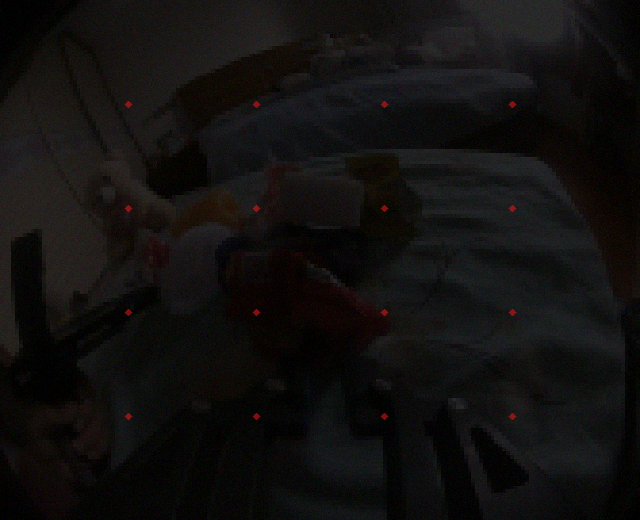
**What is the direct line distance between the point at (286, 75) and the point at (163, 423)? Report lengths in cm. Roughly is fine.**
Approx. 273 cm

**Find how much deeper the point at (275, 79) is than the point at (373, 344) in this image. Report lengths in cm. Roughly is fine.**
Approx. 169 cm

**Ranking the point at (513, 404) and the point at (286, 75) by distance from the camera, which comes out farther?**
The point at (286, 75)

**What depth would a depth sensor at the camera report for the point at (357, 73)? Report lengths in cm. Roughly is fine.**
Approx. 123 cm

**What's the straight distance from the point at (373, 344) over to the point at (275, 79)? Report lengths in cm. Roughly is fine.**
Approx. 264 cm

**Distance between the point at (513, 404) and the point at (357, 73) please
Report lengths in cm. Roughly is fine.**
Approx. 182 cm

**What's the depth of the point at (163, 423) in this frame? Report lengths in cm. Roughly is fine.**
Approx. 13 cm

